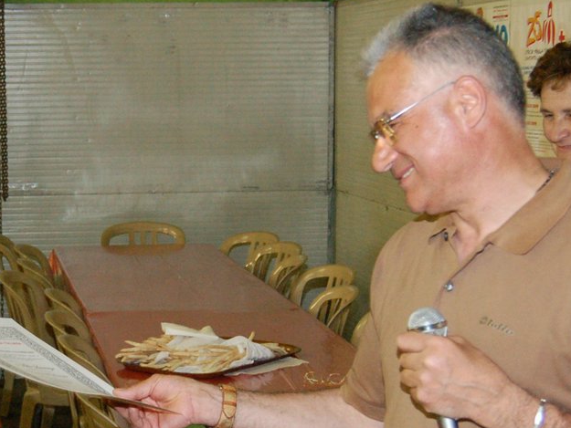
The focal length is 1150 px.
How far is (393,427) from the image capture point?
1917 mm

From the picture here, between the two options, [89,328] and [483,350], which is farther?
[89,328]

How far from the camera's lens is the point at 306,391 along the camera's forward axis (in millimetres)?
3650

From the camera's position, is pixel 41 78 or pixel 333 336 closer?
pixel 333 336

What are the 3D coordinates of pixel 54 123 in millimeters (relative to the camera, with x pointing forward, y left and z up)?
(7845, 1588, 630)

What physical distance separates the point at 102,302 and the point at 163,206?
2.88 m

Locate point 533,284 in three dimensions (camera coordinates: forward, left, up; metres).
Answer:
(1.72, -0.35, -0.10)

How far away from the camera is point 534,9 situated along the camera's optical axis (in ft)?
17.5

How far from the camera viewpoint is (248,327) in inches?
184

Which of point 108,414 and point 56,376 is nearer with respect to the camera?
point 56,376

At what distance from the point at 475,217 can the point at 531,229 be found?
111mm

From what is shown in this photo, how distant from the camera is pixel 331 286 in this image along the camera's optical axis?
6.32 m

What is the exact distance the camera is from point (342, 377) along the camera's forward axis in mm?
3790

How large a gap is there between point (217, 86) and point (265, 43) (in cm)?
45

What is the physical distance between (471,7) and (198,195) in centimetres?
277

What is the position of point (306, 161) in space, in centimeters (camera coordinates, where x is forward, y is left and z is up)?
(831, -14, 37)

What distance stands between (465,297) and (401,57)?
39cm

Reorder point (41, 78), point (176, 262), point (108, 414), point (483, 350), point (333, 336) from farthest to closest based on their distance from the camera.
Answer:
point (41, 78) → point (176, 262) → point (333, 336) → point (108, 414) → point (483, 350)

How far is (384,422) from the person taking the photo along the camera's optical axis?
6.74 feet

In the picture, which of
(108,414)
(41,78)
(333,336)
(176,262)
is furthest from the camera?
(41,78)

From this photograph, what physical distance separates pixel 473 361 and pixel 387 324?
380 mm

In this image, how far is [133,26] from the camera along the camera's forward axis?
7915 mm

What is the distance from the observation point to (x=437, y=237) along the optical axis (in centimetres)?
195
